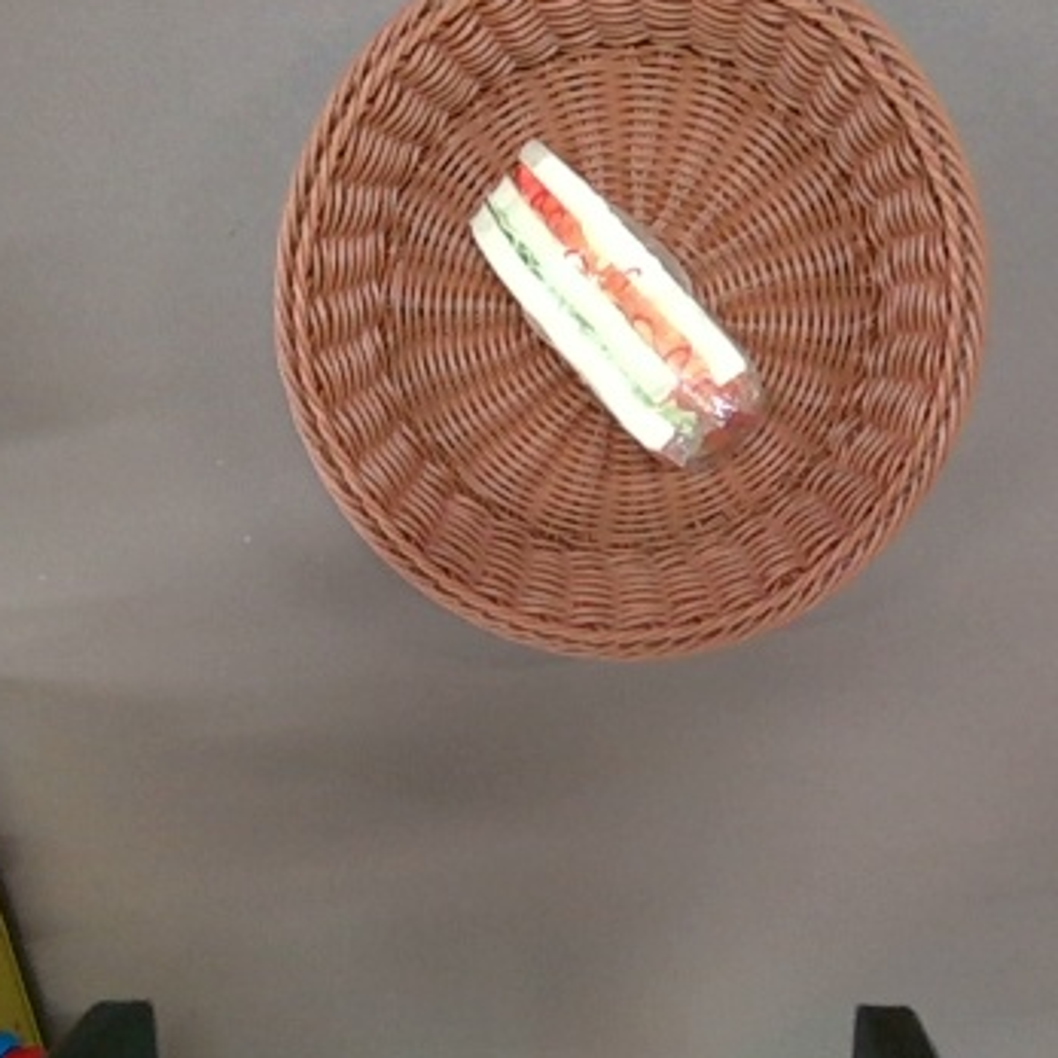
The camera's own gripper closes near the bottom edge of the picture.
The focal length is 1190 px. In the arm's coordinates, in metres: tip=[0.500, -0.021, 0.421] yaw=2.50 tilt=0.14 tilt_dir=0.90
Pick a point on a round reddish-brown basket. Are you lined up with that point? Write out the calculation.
Round reddish-brown basket: at (416, 480)
Spot straight below the gripper: (573, 496)
Error right in the picture ≈ -0.072 m
Error up in the picture ≈ 0.011 m
Picture right, in the arm's axes = (cos(yaw), sin(yaw)) = (cos(2.50), sin(2.50)) = (-0.801, 0.598)
Picture up, in the arm's axes = (-sin(yaw), cos(yaw)) = (-0.598, -0.801)
Move = error right · picture right + error up · picture up = -0.072 · (-0.801, 0.598) + 0.011 · (-0.598, -0.801) = (0.051, -0.052) m
New position = tip + move = (0.500, -0.021) + (0.051, -0.052) = (0.551, -0.073) m
Distance to move = √(0.051² + (-0.052)²) = 0.073 m
Lined up (within 0.02 m)? 0.073 ≥ 0.02, so no
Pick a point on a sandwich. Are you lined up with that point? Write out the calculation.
Sandwich: at (611, 303)
Spot straight below the gripper: (573, 496)
Error right in the picture ≈ 0.017 m
Error up in the picture ≈ 0.089 m
Picture right, in the arm's axes = (cos(yaw), sin(yaw)) = (cos(2.50), sin(2.50)) = (-0.801, 0.598)
Picture up, in the arm's axes = (-sin(yaw), cos(yaw)) = (-0.598, -0.801)
Move = error right · picture right + error up · picture up = 0.017 · (-0.801, 0.598) + 0.089 · (-0.598, -0.801) = (-0.067, -0.061) m
New position = tip + move = (0.500, -0.021) + (-0.067, -0.061) = (0.433, -0.082) m
Distance to move = √((-0.067)² + (-0.061)²) = 0.091 m
Lined up (within 0.02 m)? 0.091 ≥ 0.02, so no
